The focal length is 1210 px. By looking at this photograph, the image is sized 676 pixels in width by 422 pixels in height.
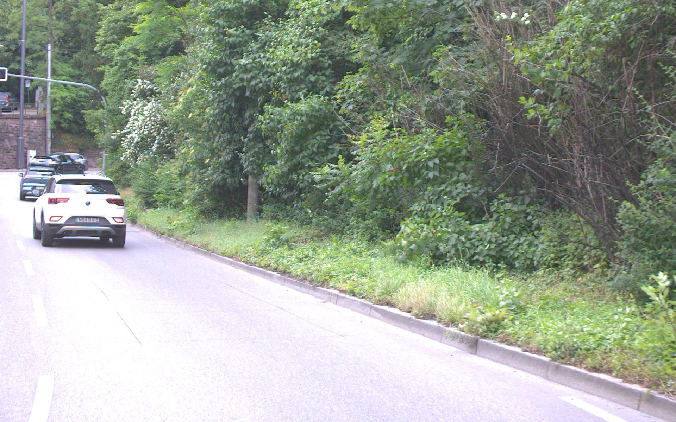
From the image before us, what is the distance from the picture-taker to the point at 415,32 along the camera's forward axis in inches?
845

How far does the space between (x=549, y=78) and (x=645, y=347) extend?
5046mm

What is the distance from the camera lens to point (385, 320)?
13.4 m

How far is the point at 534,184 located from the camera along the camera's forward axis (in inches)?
597

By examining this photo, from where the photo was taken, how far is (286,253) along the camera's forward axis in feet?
61.2

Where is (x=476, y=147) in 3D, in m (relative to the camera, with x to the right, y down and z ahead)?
(1.83, -0.76, 15.63)

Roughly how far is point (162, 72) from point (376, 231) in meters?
24.5

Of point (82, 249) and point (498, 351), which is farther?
point (82, 249)

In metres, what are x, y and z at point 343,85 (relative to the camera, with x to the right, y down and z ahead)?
(0.15, -2.21, 22.19)

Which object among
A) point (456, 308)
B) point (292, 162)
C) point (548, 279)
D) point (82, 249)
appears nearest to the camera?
point (456, 308)

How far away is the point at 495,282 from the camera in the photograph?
1241 cm

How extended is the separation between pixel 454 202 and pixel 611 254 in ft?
9.85

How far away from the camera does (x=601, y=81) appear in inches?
520

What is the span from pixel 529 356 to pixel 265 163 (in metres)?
15.7

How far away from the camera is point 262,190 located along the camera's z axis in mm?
26953

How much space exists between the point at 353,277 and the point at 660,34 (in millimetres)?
5639

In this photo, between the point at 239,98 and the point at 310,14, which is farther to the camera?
the point at 239,98

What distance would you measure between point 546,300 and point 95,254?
1309 cm

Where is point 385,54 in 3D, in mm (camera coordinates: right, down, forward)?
(775, -2367, 18888)

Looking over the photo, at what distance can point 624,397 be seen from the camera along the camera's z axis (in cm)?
816

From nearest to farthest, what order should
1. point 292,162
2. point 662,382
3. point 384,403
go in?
point 662,382
point 384,403
point 292,162

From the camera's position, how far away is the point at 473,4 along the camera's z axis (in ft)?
60.6

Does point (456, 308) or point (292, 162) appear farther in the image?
point (292, 162)
